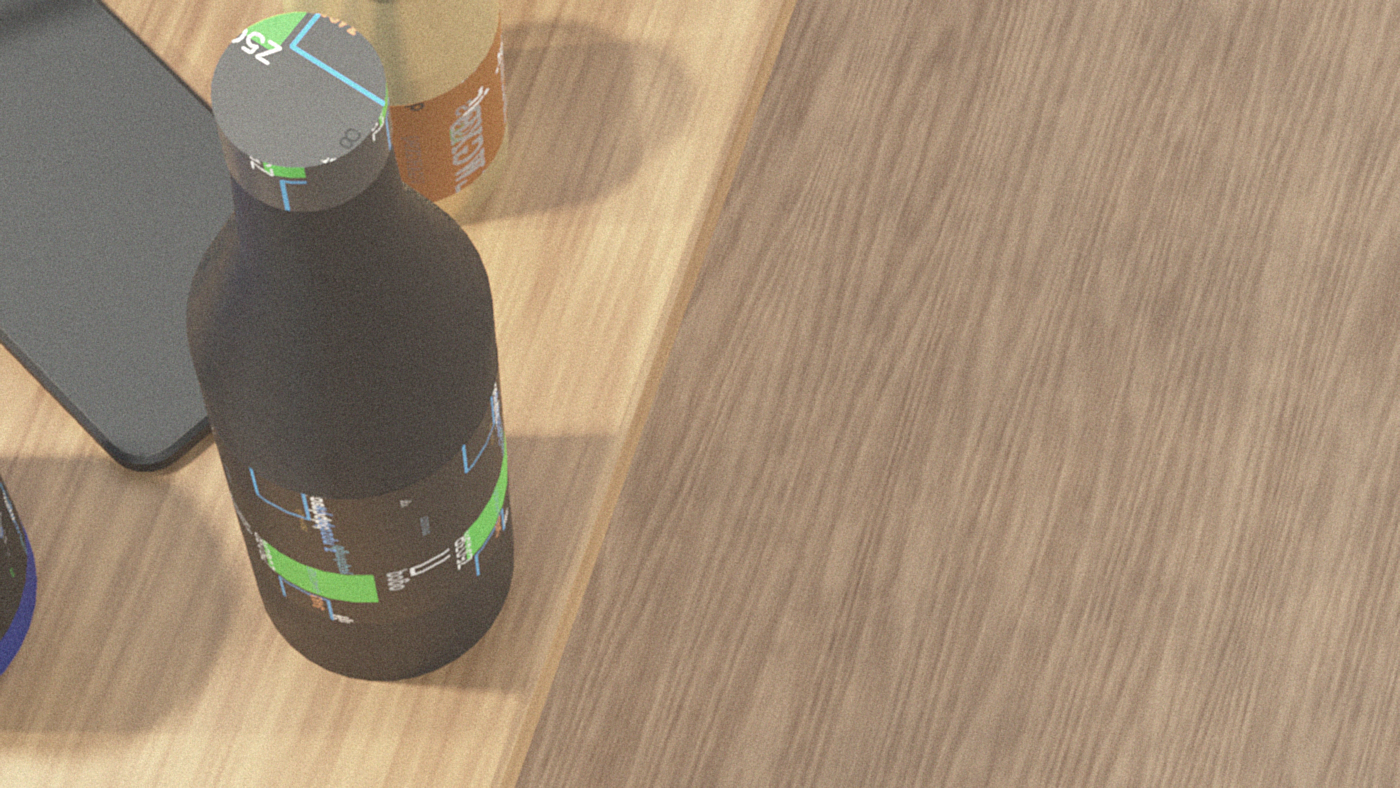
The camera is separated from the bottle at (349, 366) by 0.66 m.
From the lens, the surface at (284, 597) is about 0.77 m away.
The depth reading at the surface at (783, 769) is 1.59 m.
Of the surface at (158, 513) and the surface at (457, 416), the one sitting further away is the surface at (158, 513).
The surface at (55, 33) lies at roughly 0.85 m from the camera.
